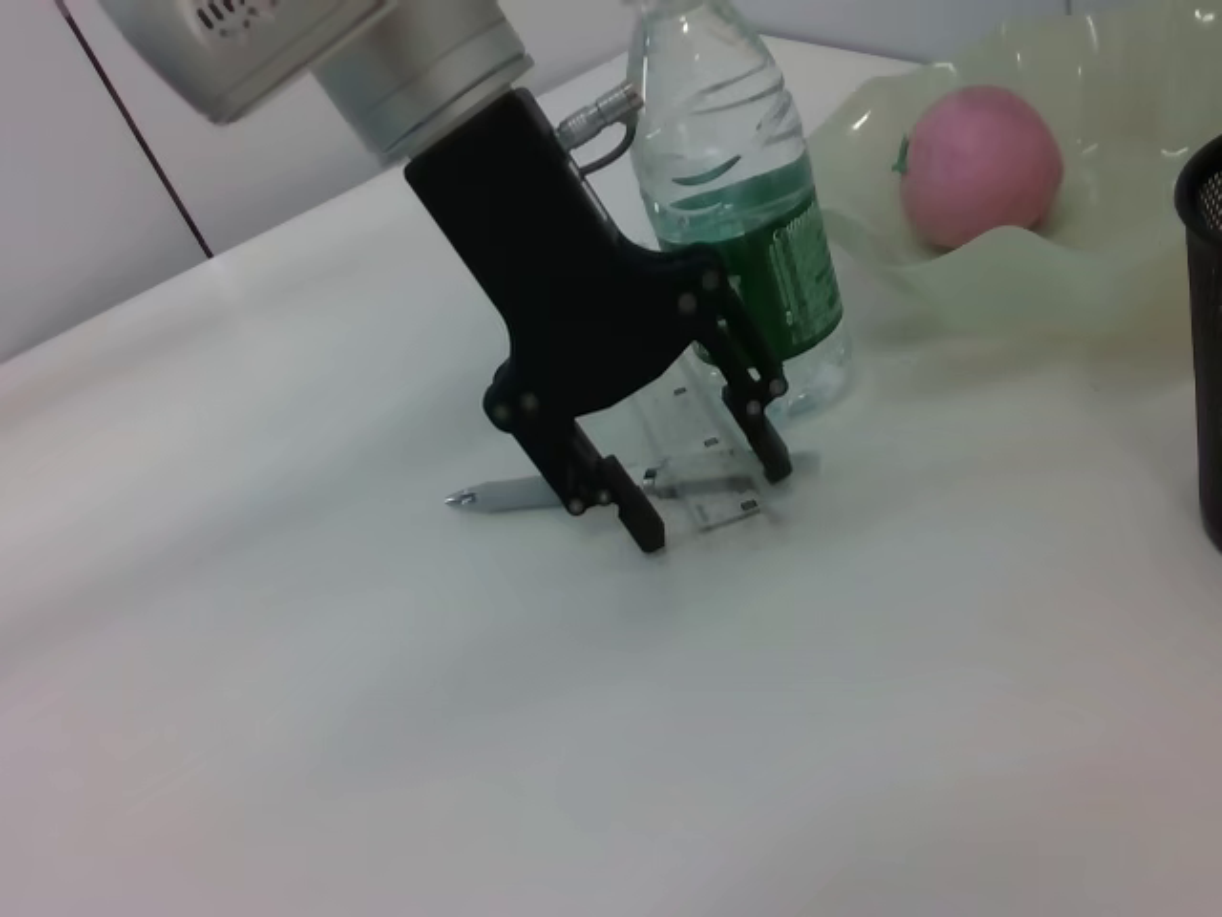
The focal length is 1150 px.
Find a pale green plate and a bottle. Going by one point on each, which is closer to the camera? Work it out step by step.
Pale green plate: pixel (1068, 113), depth ≈ 52.7 cm
Bottle: pixel (734, 201), depth ≈ 39.2 cm
Compare the depths: 39.2 < 52.7
Answer: bottle
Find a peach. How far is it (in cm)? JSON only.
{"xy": [980, 165], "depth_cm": 46.4}
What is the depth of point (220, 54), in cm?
26.9
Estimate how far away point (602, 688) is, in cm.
36.4
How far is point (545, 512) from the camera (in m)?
0.450
